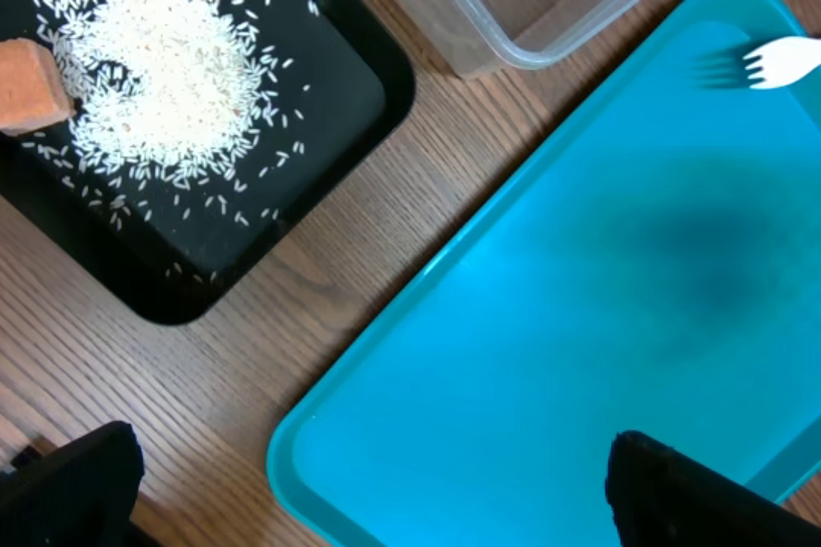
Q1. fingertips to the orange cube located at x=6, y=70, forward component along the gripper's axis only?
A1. 7.1 in

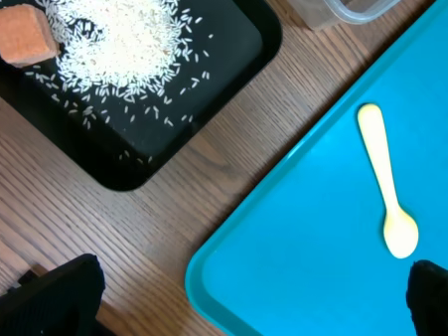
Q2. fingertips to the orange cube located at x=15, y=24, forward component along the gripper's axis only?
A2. 7.1 in

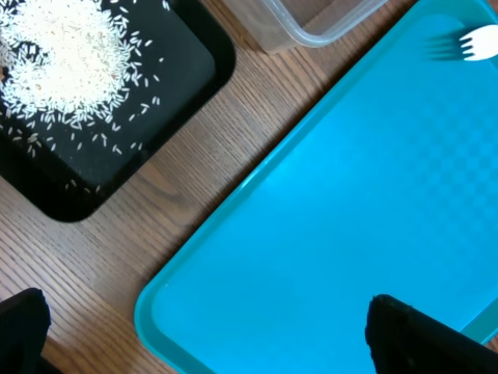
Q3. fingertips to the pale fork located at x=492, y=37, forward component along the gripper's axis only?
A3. 8.9 in

